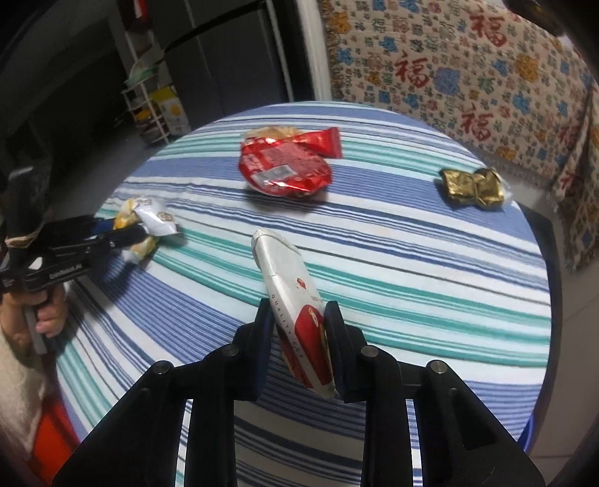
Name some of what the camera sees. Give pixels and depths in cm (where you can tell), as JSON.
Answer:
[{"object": "big red foil bag", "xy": [284, 168], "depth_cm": 18.7}, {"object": "flattened white-and-red paper cup", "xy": [295, 295]}, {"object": "crumpled gold foil wrapper", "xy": [471, 187], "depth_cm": 18.1}]

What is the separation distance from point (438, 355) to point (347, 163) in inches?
8.48

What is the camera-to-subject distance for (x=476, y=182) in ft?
0.586

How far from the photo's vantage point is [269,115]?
1.236ft

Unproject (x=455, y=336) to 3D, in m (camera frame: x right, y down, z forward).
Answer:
(0.110, 0.061, 0.125)

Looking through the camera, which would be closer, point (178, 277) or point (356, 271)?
point (356, 271)

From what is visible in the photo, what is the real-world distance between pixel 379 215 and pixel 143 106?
2.146 metres

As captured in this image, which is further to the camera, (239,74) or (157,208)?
(239,74)

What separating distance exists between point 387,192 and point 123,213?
0.860ft

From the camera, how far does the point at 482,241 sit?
16.3 cm

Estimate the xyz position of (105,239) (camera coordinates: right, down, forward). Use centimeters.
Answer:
(-16.8, -0.7, 15.2)

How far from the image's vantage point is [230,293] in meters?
0.174

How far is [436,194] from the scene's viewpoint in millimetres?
203

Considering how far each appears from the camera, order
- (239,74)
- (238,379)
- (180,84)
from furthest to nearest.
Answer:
(180,84) > (239,74) > (238,379)

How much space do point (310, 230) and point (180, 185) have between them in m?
0.203

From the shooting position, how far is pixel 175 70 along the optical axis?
3.046 ft

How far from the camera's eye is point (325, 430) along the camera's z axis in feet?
0.349

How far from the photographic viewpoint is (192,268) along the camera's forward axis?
0.194 metres
